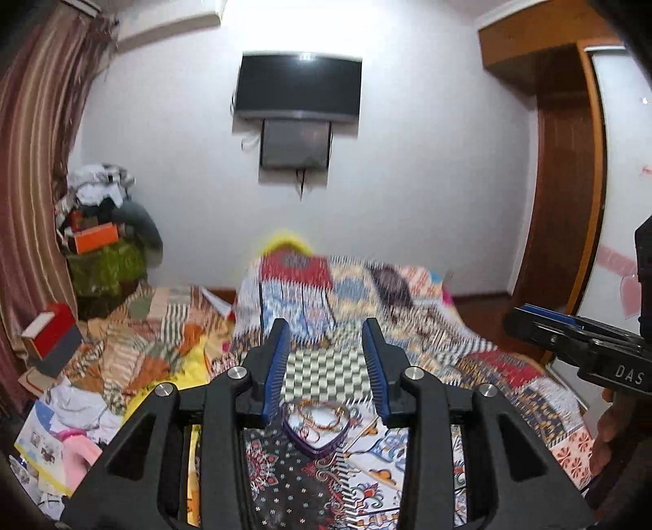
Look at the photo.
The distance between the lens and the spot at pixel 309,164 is 1354 millimeters.
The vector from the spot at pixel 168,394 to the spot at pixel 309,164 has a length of 1426 millimeters.
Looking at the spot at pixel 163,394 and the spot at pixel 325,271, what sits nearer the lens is the spot at pixel 163,394.
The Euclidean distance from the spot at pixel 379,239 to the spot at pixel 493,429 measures 1654 millimeters.
